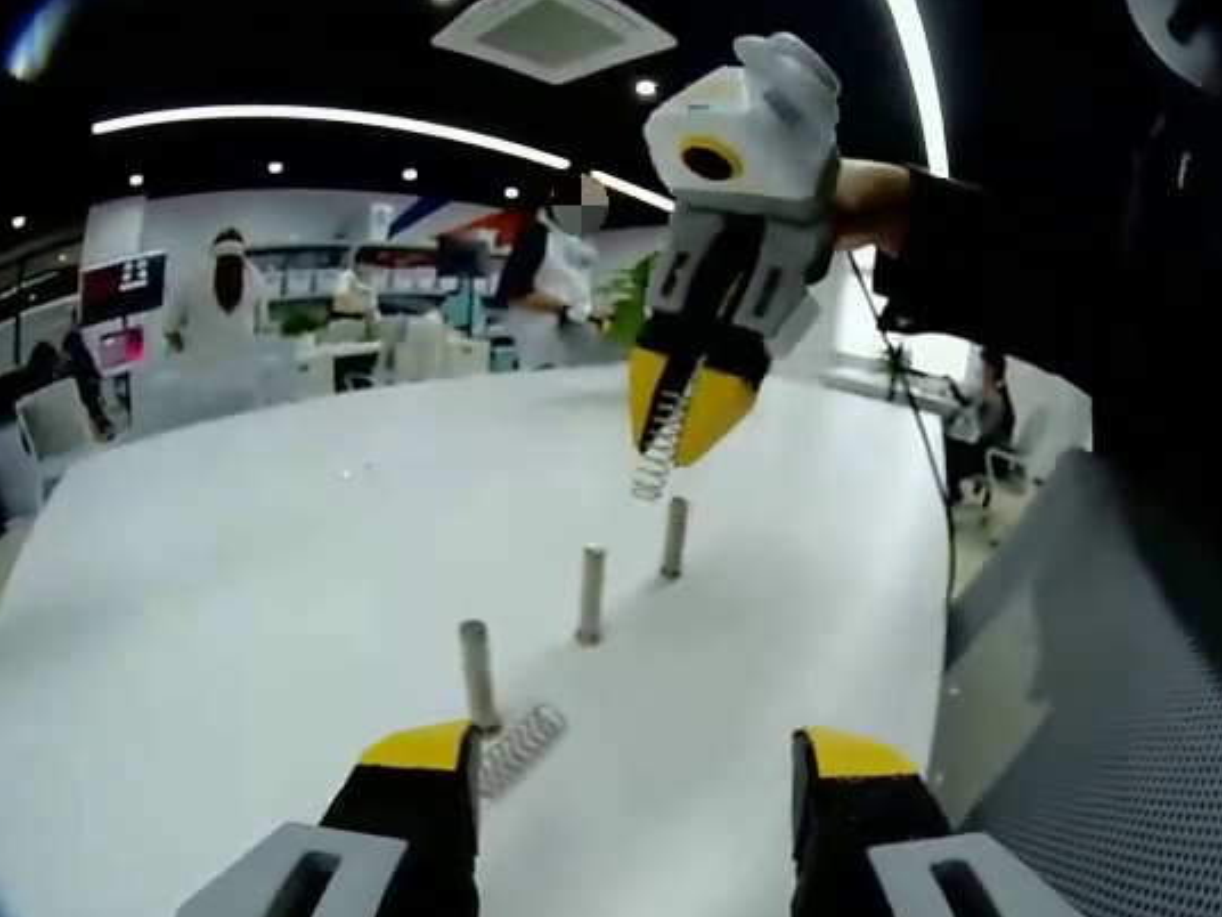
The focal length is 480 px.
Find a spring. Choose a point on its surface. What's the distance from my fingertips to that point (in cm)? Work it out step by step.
Where the fingertips would meet: at (661, 729), depth ≈ 11.6 cm
Spring: at (657, 464), depth ≈ 22.3 cm
Ahead = object depth − fingertip depth = 22.3 − 11.6 = 10.7 cm
Right of the fingertips ≈ 0.1 cm
Down from the fingertips ≈ -7.7 cm
Straight-line distance = √(ahead² + right² + down²) = √(10.7² + 0.1² + (-7.7)²) = 13.2 cm
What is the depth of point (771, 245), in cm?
19.6
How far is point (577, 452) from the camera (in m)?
0.632
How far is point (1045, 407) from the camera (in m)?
2.858
